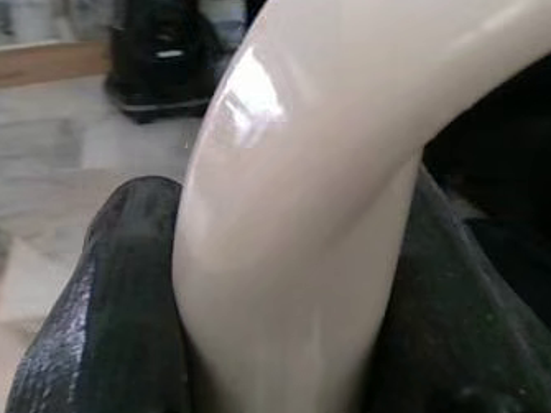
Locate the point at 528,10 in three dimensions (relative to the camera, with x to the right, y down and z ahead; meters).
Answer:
(0.030, -0.023, 0.083)

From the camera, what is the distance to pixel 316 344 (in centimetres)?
6.5

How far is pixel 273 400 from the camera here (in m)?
0.068

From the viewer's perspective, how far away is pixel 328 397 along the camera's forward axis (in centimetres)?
6.9

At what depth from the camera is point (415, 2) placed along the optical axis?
87 mm

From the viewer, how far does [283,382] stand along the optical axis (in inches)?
2.61

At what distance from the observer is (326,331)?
6.5 centimetres

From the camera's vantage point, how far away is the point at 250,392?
6.7 centimetres

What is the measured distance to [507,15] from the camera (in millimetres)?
84

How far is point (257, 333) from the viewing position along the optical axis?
2.50 inches
